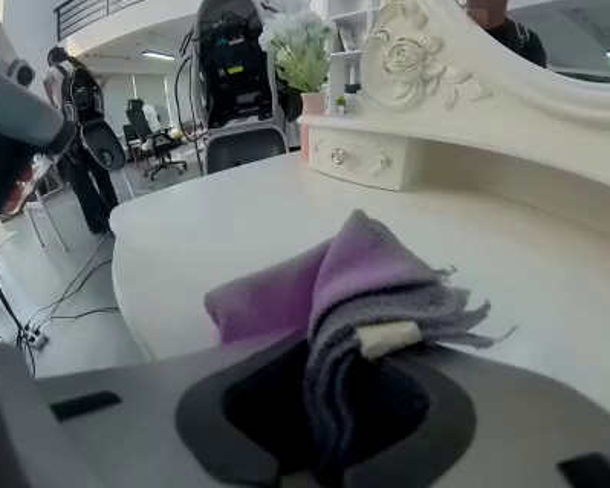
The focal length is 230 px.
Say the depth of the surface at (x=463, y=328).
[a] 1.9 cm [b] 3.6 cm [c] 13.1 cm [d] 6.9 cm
[d] 6.9 cm
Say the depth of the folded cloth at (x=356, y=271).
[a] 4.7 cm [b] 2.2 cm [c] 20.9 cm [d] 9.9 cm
[d] 9.9 cm
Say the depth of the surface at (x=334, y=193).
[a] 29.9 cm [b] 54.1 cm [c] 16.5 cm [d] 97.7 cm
[a] 29.9 cm
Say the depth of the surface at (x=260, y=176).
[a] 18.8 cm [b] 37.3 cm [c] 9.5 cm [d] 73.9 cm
[b] 37.3 cm
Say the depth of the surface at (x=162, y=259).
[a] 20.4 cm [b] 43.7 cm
[a] 20.4 cm
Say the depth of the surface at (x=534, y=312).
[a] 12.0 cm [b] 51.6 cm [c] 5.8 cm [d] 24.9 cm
[a] 12.0 cm
